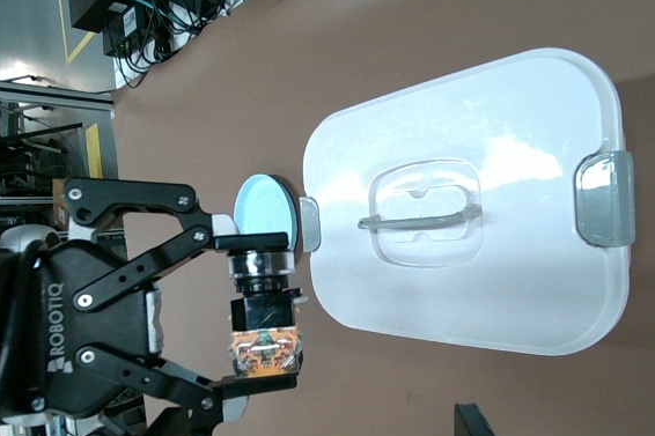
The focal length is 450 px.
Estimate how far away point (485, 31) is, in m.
0.511
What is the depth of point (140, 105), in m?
1.191
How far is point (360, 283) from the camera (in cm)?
48.3
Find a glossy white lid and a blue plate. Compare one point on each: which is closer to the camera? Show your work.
Glossy white lid: at (490, 141), depth ≈ 36.4 cm
Blue plate: at (265, 207), depth ≈ 81.7 cm
Depths: 36.4 < 81.7
Closer to the camera: glossy white lid
